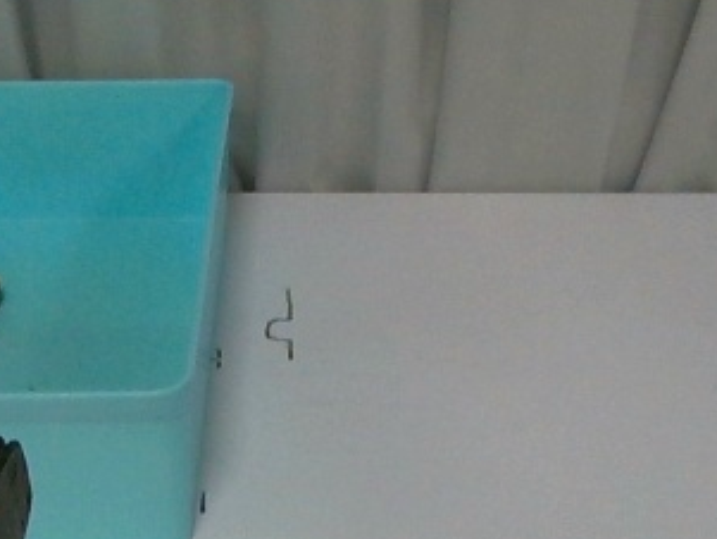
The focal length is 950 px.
<question>Report the depth value at the turquoise plastic bin at <101, 459>.
(A) 14.5 in (B) 25.0 in</question>
<answer>(A)</answer>
<question>I'd like the distance from the camera to the spot at pixel <82, 275>.
(A) 42.7 in (B) 22.7 in</question>
<answer>(B)</answer>
<question>What's the depth of the spot at pixel <518, 187> in this frame?
(A) 36.5 in (B) 18.5 in (C) 26.0 in (D) 51.4 in</question>
<answer>(C)</answer>
<question>Kindly provide the distance between the turquoise plastic bin at <101, 459> and the spot at pixel <518, 187>.
(A) 7.3 in (B) 15.0 in (C) 63.5 in (D) 30.9 in</question>
<answer>(B)</answer>
<question>How far off is the spot at pixel <625, 444> from whoever took this picture?
(A) 19.1 in (B) 40.1 in</question>
<answer>(A)</answer>
<question>What's the distance to the spot at pixel <220, 5> from the camera position?
(A) 35.2 in (B) 23.5 in (C) 15.6 in (D) 10.4 in</question>
<answer>(B)</answer>
